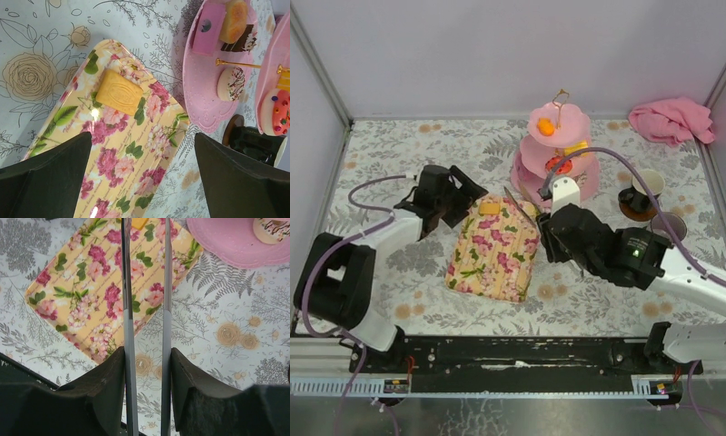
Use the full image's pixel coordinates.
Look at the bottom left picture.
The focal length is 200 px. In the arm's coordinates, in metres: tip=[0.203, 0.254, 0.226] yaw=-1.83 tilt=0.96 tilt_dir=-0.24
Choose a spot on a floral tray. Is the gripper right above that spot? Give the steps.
Floral tray: pixel (94, 293)
Going straight down, the gripper lands at: (153, 348)
Gap right in the image ~ -0.109 m
Gap up in the image ~ 0.103 m
Image right, in the arm's axes = (cos(yaw), sin(yaw)) = (cos(-1.83), sin(-1.83)) = (-0.256, -0.967)
Image up, in the arm's axes = (-sin(yaw), cos(yaw)) = (0.967, -0.256)
Move = gap right * image right + gap up * image up = -0.109 * (-0.256, -0.967) + 0.103 * (0.967, -0.256) = (0.128, 0.079) m
New position = tip + move = (0.203, 0.254) + (0.128, 0.079) = (0.331, 0.333) m
Distance to move = sqrt(0.128**2 + 0.079**2) = 0.150 m
Lined up (within 0.02 m)? 0.150 >= 0.02, so no
